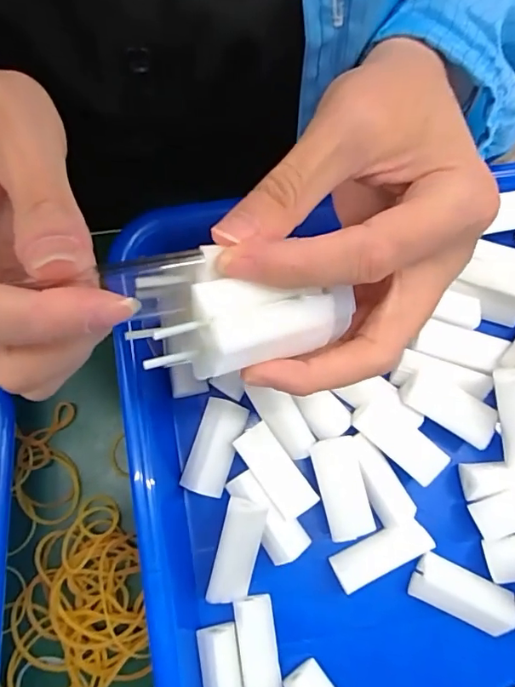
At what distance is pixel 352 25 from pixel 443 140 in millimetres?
64

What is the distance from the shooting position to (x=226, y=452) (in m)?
0.228

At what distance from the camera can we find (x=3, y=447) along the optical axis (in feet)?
0.715

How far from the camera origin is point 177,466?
0.772ft

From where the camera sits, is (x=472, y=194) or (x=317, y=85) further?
(x=317, y=85)

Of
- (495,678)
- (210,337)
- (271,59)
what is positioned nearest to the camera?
(210,337)

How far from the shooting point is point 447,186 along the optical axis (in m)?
0.156

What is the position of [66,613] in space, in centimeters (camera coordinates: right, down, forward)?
(-8.8, 12.5, 21.5)

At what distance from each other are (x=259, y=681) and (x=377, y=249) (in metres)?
0.189

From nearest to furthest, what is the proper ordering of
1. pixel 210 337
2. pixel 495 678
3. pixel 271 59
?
pixel 210 337, pixel 271 59, pixel 495 678

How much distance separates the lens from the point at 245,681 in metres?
0.205

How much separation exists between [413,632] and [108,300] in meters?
0.206

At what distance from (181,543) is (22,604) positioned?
82 mm

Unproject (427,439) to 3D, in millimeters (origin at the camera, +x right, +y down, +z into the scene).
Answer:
(79, 45, 226)

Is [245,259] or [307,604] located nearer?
[245,259]

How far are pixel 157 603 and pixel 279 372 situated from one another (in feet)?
0.386

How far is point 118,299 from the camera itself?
132 millimetres

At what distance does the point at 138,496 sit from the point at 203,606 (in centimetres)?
6.3

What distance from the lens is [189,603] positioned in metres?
0.219

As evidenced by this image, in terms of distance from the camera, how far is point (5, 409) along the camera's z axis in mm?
222

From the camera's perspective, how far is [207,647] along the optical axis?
21.0 centimetres

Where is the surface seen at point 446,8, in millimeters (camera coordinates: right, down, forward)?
(72, -127, 205)
